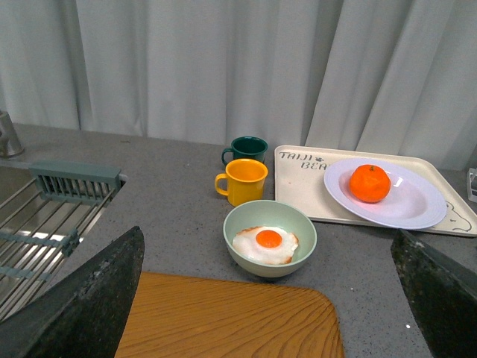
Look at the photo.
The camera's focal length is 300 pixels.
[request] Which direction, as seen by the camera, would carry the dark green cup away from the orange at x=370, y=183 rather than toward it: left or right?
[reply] Left
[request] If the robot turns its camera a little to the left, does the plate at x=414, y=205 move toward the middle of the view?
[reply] No
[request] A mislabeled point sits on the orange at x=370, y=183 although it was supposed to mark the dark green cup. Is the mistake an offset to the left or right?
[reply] Right
